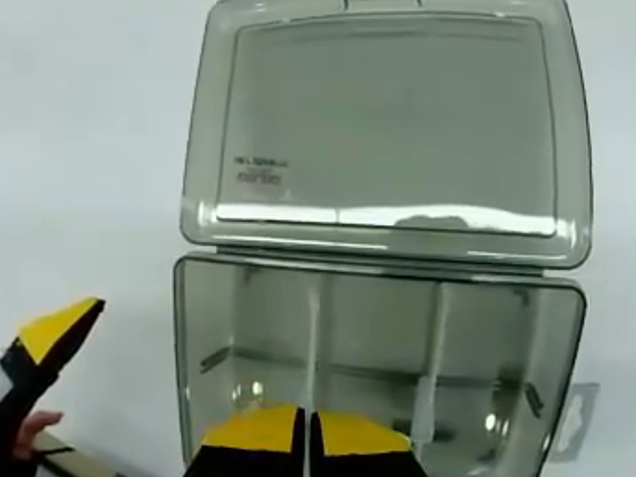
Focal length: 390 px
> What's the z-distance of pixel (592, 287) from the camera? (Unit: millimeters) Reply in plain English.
From the viewpoint of this photo, pixel (592, 287) is 150 mm away.
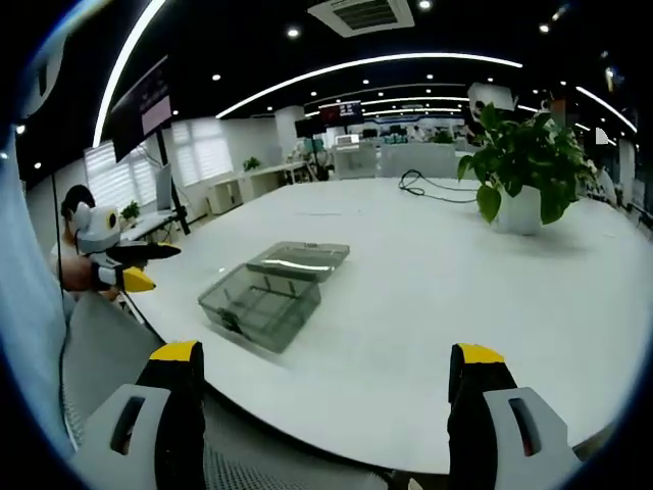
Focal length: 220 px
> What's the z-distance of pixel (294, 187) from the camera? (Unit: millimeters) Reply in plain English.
From the viewpoint of this photo, pixel (294, 187) is 1291 mm away.
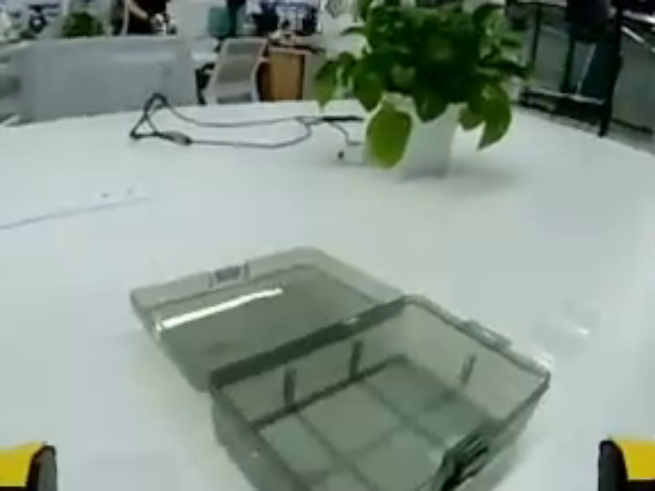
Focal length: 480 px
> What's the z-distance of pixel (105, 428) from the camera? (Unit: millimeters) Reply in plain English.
From the viewpoint of this photo, pixel (105, 428) is 240 mm away.
